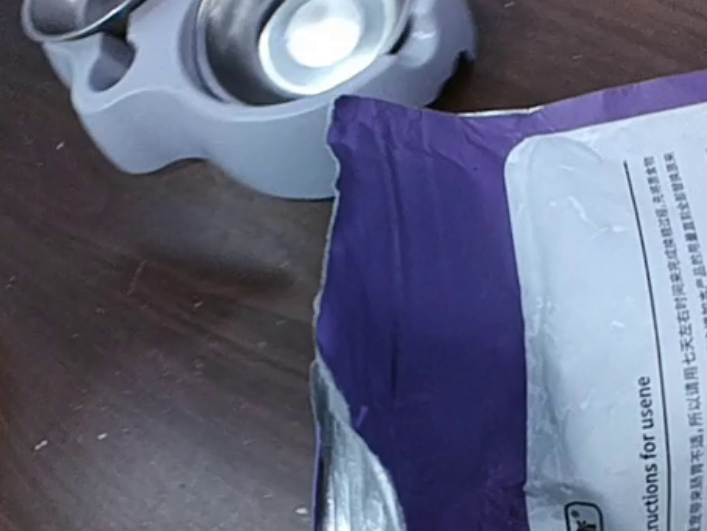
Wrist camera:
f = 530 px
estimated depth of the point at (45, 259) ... 30.1 cm.
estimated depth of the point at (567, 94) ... 23.3 cm.
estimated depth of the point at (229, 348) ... 24.8 cm.
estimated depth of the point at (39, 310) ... 29.2 cm.
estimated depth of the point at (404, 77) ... 21.5 cm.
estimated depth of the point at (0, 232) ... 32.3 cm.
